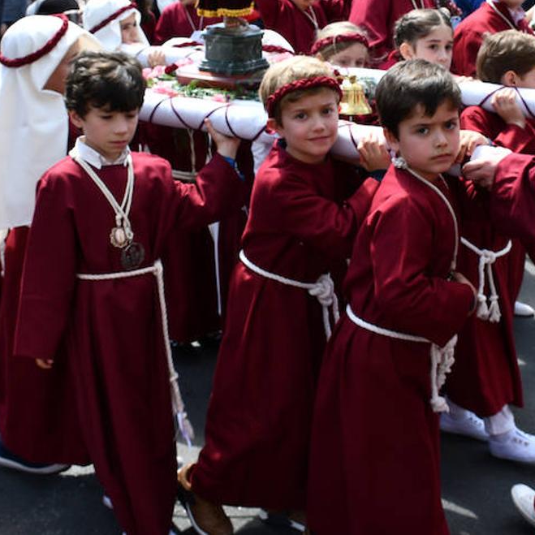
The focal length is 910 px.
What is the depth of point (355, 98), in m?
3.348
